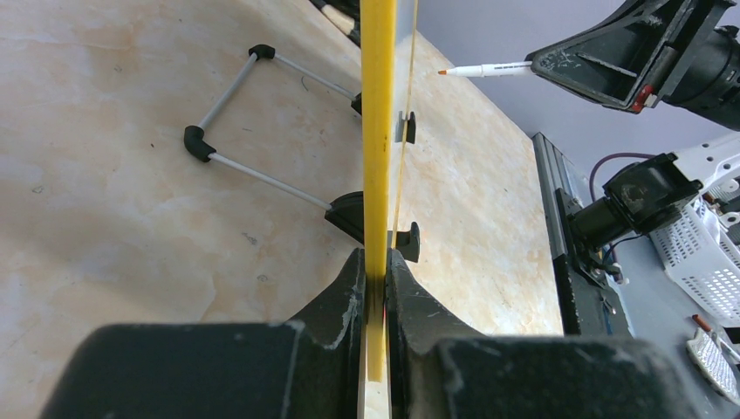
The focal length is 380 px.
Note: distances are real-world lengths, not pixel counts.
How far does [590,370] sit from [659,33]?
339 millimetres

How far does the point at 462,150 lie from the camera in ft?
1.652

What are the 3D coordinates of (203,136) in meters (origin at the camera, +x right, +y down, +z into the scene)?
(-0.113, -0.048, 0.247)

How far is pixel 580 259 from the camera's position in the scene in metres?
0.509

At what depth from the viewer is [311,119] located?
0.331m

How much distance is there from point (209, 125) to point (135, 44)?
74 mm

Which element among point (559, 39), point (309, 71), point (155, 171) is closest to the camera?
point (155, 171)

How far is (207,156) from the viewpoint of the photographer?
23.4 centimetres

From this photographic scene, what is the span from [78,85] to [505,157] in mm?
541

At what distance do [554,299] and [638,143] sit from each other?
57.0cm

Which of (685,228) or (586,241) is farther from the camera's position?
(685,228)

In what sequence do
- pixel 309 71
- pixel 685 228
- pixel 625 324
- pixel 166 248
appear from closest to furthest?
pixel 166 248 < pixel 309 71 < pixel 625 324 < pixel 685 228

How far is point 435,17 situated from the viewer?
0.725 metres

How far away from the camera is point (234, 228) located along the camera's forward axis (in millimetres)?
222

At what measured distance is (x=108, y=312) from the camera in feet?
0.528

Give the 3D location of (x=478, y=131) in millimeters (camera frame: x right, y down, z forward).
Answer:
(160, -122, 589)

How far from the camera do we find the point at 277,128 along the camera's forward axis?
29.5cm

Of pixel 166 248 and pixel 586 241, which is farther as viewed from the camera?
pixel 586 241

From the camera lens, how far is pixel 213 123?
258mm

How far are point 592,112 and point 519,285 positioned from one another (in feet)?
1.843

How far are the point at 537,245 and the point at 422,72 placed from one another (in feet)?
0.999

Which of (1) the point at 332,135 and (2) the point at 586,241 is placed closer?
(1) the point at 332,135

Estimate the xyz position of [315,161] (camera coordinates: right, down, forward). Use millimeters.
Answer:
(-49, -39, 302)
